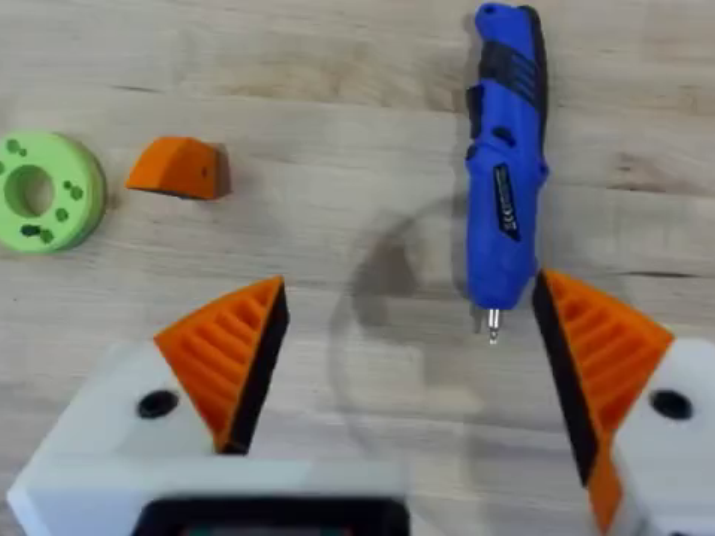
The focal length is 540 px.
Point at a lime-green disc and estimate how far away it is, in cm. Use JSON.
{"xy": [32, 154], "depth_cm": 39.2}
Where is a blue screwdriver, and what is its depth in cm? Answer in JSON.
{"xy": [505, 164], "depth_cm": 35.4}
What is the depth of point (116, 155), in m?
0.409
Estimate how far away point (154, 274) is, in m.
0.411
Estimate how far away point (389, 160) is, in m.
0.400
